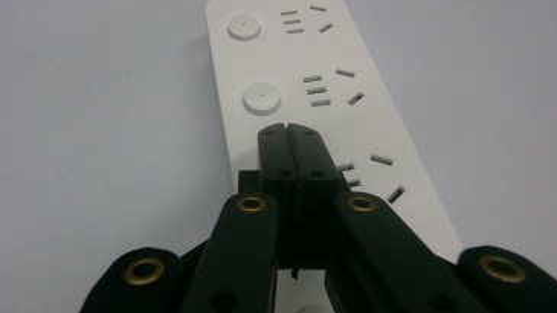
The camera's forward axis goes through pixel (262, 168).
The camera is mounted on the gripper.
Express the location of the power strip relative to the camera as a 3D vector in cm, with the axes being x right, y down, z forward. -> [1.4, -4.0, 14.0]
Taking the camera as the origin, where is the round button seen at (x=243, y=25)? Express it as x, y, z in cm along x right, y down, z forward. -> [-0.9, -6.5, 15.0]
